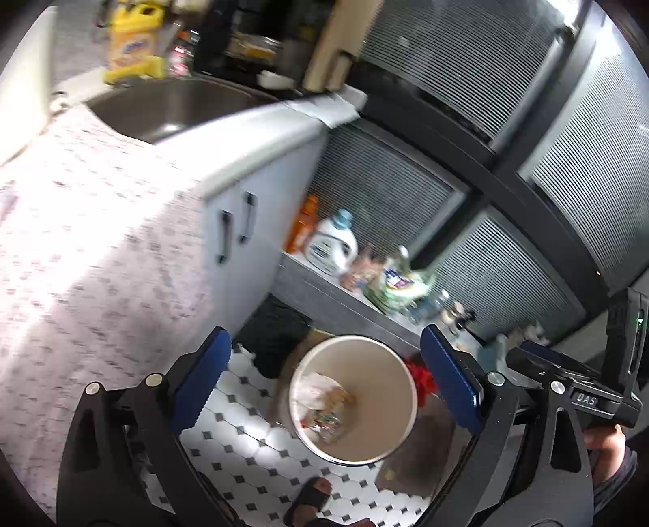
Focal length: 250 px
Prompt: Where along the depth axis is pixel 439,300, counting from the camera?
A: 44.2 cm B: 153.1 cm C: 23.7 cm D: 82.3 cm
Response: D

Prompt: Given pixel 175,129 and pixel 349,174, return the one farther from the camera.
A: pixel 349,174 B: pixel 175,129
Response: A

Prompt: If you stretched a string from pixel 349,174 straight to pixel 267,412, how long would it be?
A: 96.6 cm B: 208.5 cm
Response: A

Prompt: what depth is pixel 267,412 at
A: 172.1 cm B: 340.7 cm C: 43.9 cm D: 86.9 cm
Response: D

